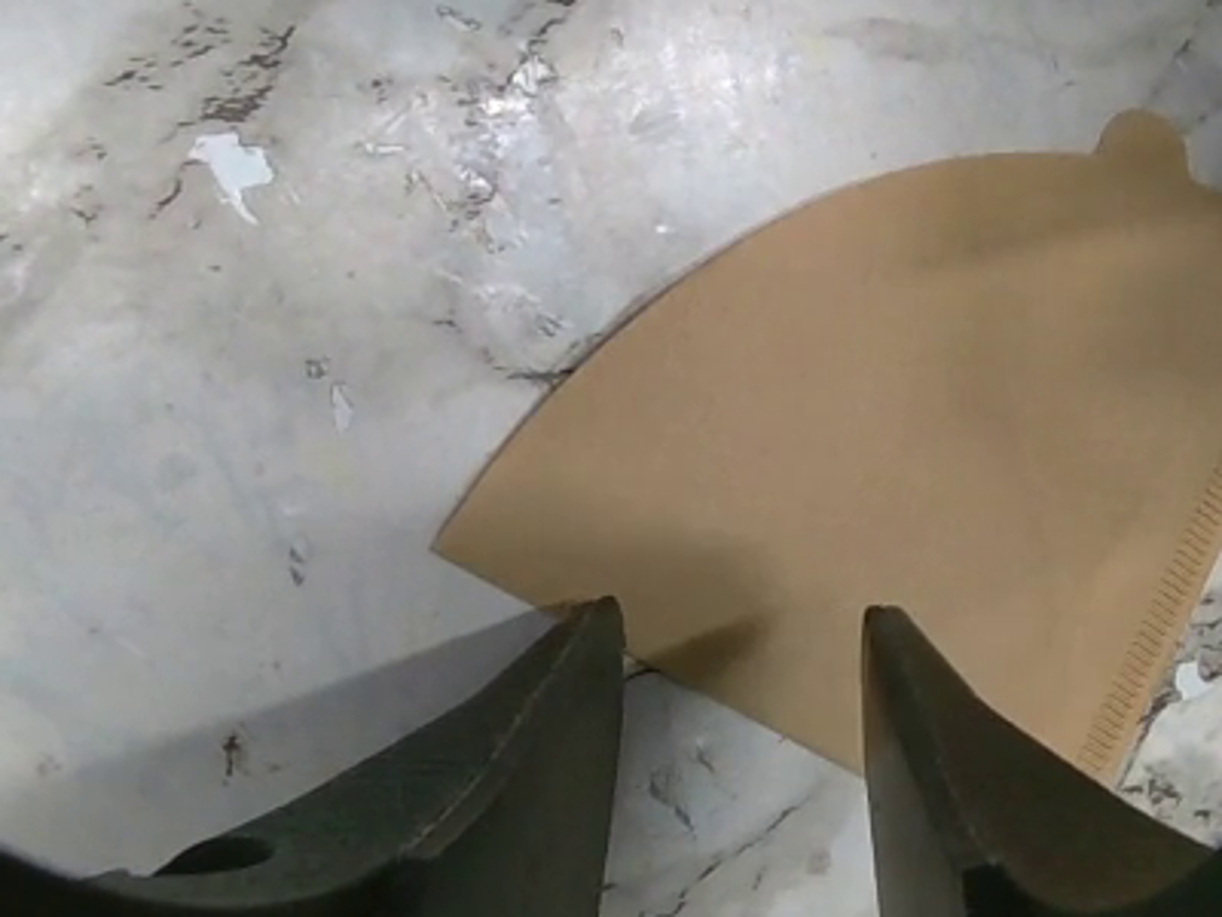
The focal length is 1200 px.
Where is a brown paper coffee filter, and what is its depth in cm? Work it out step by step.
Location: (969, 395)
Edges: (749, 712), (1034, 154)
Span in pixels = sqrt((1034 - 749)^2 + (712 - 154)^2) = 627 px
Real span: about 9.2 cm
Distance from the camera = focal length * real span / span in pixels = 1200 * 9.2 / 627 = 17.6 cm
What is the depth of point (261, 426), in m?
0.13
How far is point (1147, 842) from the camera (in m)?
0.08
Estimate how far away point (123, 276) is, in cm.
12.4
